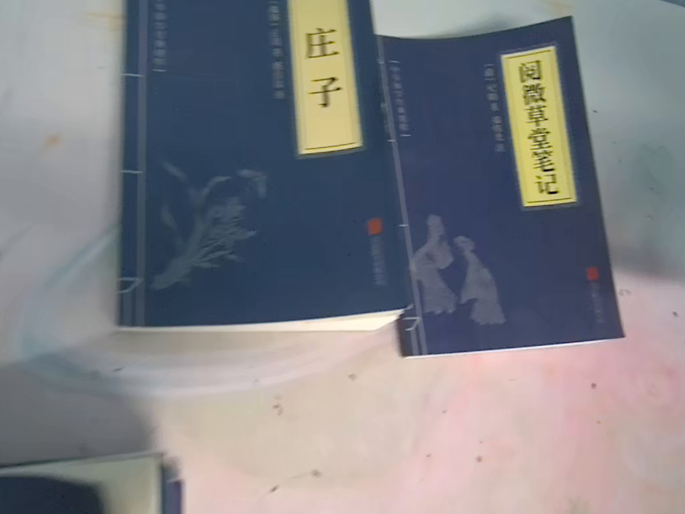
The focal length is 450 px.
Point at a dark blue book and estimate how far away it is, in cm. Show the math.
Pixel: (487, 113)
Edges: (480, 35), (513, 347)
Span in the image = sqrt((513 - 480)**2 + (347 - 35)**2) = 314 px
Real span ~ 18.4 cm
Depth = focal length * real span / span in the image = 450 * 18.4 / 314 = 26.4 cm
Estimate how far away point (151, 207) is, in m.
0.209
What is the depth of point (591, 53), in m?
0.338
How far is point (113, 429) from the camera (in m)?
0.193
